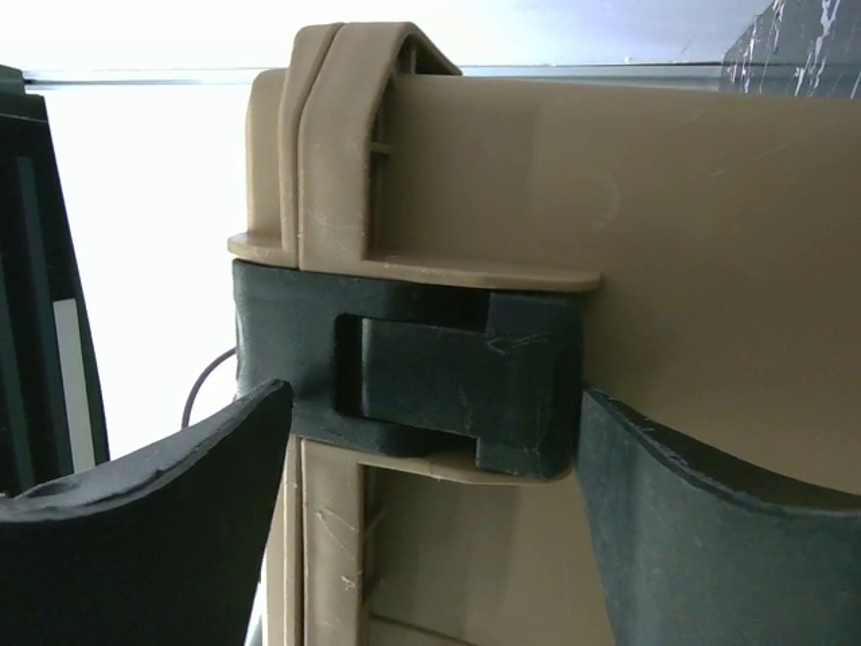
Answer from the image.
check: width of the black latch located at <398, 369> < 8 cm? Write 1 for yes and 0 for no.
1
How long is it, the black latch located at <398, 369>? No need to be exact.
It's 10 cm long.
